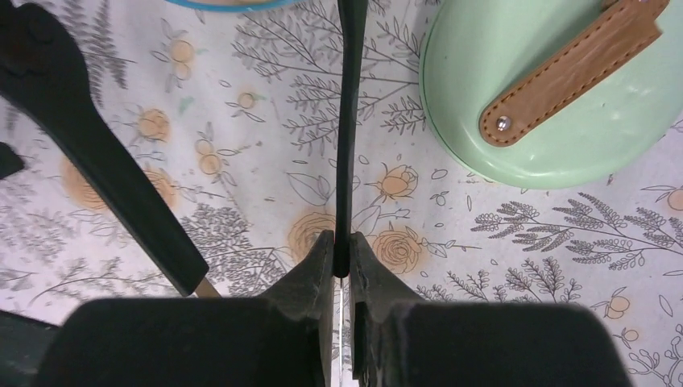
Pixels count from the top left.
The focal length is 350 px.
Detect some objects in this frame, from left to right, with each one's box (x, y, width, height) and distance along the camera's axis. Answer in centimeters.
light green plate: [420, 0, 263, 189]; 14.2 cm
brown leather strap: [479, 0, 190, 147]; 11.8 cm

